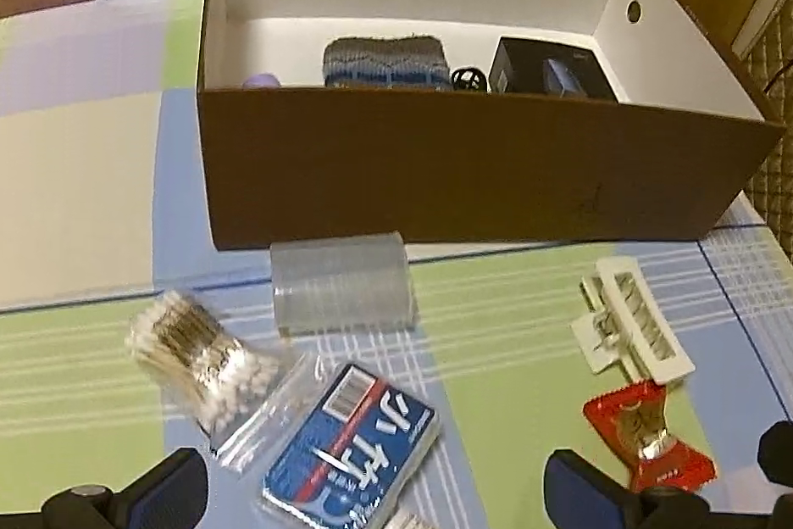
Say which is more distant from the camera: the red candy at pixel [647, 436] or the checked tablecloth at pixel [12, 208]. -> The checked tablecloth
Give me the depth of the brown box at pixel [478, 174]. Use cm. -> 32.8 cm
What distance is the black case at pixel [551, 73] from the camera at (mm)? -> 418 mm
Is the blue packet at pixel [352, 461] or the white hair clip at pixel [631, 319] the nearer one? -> The blue packet
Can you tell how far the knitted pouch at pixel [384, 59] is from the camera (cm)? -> 43.0 cm
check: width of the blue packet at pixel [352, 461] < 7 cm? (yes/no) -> Yes
